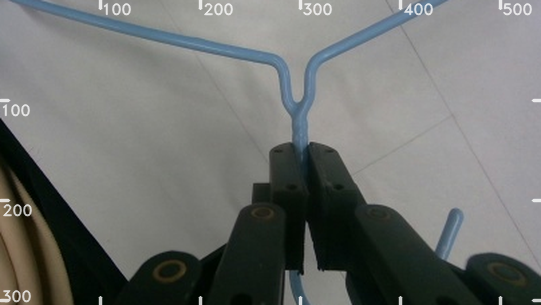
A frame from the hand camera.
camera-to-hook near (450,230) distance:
156 millimetres.
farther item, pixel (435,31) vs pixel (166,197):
Pixel (166,197).
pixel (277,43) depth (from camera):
144 millimetres.
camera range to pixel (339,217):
74 millimetres.
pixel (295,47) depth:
144 millimetres.
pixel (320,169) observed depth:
85 millimetres.
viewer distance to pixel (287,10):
141 millimetres.
